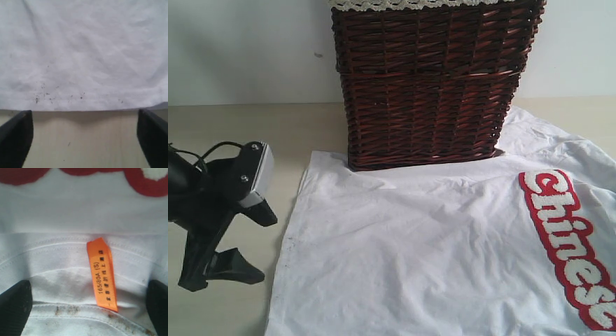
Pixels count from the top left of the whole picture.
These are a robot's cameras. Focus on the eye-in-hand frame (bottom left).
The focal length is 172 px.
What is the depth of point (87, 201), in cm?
10.8
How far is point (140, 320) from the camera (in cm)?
11.6
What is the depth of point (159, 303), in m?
0.093
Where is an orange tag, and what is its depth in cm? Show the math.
Location: (102, 273)
Edges: (97, 238), (109, 309)
Apparent span = sqrt((109 - 97)**2 + (309 - 238)**2) = 72 px
Physical span ~ 4.8 cm
Depth = focal length * physical span / apparent span = 172 * 4.8 / 72 = 11.5 cm
